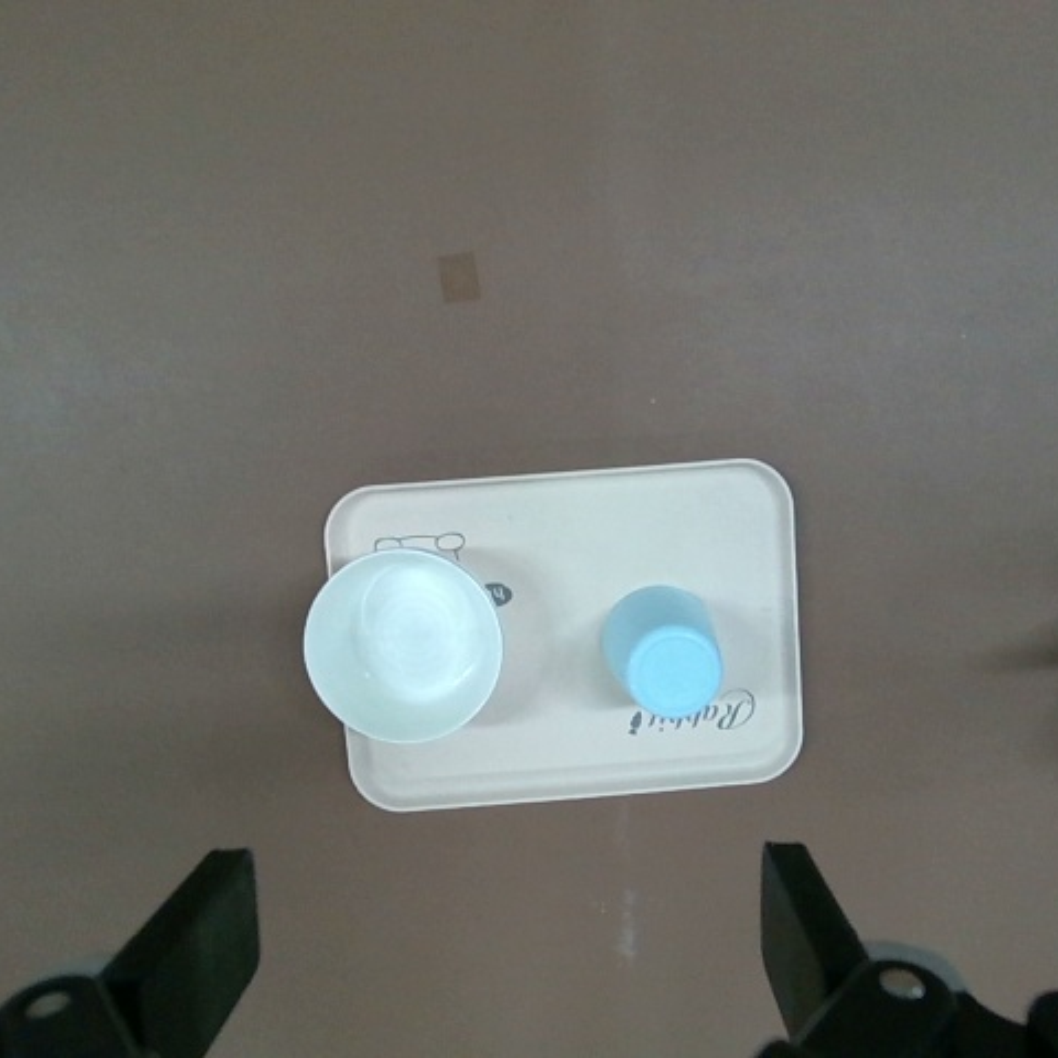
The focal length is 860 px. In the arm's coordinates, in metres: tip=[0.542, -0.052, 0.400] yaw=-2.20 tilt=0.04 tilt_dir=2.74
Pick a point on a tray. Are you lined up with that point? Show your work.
Tray: at (556, 545)
Going straight down, the gripper lands at: (546, 555)
Offset right in the picture ≈ 0.007 m
Offset up in the picture ≈ 0.006 m
Picture right, in the arm's axes = (cos(yaw), sin(yaw)) = (cos(-2.20), sin(-2.20)) = (-0.589, -0.808)
Picture up, in the arm's axes = (-sin(yaw), cos(yaw)) = (0.808, -0.589)
Move = offset right * picture right + offset up * picture up = 0.007 * (-0.589, -0.808) + 0.006 * (0.808, -0.589) = (0.001, -0.009) m
Goal = tip + move = (0.542, -0.052) + (0.001, -0.009) = (0.543, -0.061) m
Distance to move = sqrt(0.001^2 + (-0.009)^2) = 0.009 m
Lined up (within 0.02 m)? 0.009 < 0.02, so yes
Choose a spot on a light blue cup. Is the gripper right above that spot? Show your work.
Light blue cup: at (660, 640)
Going straight down, the gripper lands at: (546, 555)
Offset right in the picture ≈ 0.065 m
Offset up in the picture ≈ -0.038 m
Picture right, in the arm's axes = (cos(yaw), sin(yaw)) = (cos(-2.20), sin(-2.20)) = (-0.589, -0.808)
Picture up, in the arm's axes = (-sin(yaw), cos(yaw)) = (0.808, -0.589)
Move = offset right * picture right + offset up * picture up = 0.065 * (-0.589, -0.808) + (-0.038) * (0.808, -0.589) = (-0.069, -0.030) m
Goal = tip + move = (0.542, -0.052) + (-0.069, -0.030) = (0.473, -0.082) m
Distance to move = sqrt((-0.069)^2 + (-0.030)^2) = 0.075 m
Lined up (within 0.02 m)? 0.075 >= 0.02, so no
